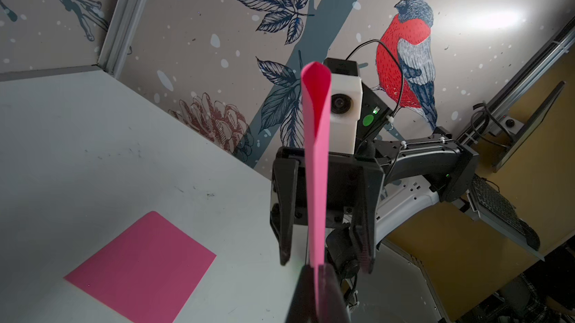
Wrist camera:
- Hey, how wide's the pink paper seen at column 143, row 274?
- roughly 14 centimeters
